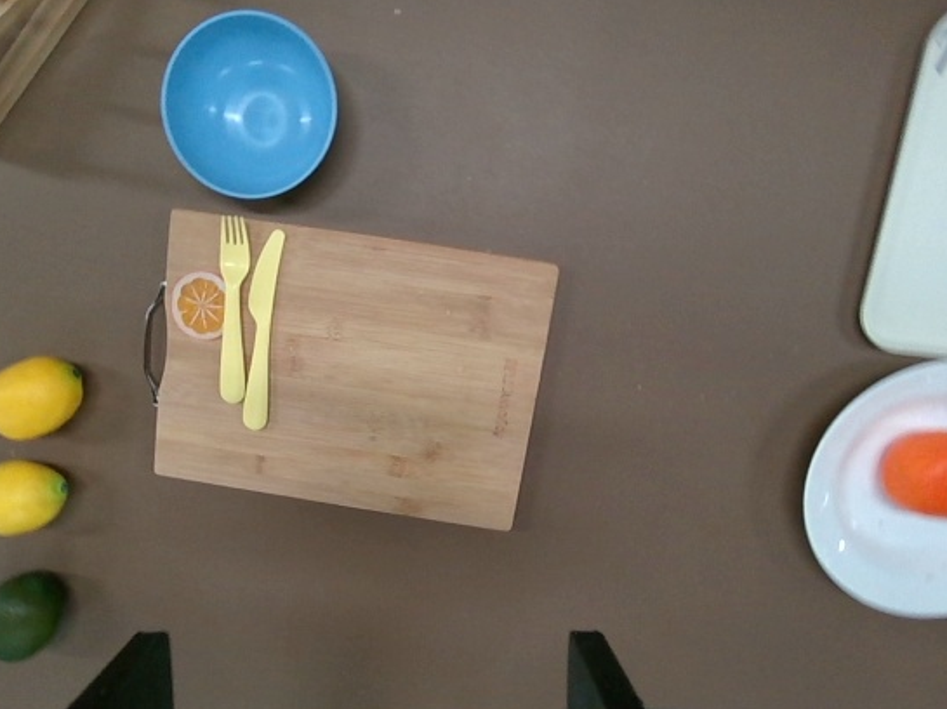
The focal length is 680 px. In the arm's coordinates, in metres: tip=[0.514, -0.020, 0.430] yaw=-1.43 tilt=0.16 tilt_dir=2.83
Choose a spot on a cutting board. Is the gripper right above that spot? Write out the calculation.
Cutting board: at (405, 350)
Where the gripper would land: (437, 349)
Offset right in the picture: about -0.027 m
Offset up in the picture: about 0.000 m
Picture right, in the arm's axes = (cos(yaw), sin(yaw)) = (cos(-1.43), sin(-1.43)) = (0.140, -0.990)
Picture up, in the arm's axes = (-sin(yaw), cos(yaw)) = (0.990, 0.140)
Move = offset right * picture right + offset up * picture up = -0.027 * (0.140, -0.990) + 0.000 * (0.990, 0.140) = (-0.004, 0.027) m
Goal = tip + move = (0.514, -0.020) + (-0.004, 0.027) = (0.510, 0.007) m
Length of the move = sqrt((-0.004)^2 + 0.027^2) = 0.027 m
Lined up (within 0.02 m)? 0.027 >= 0.02, so no
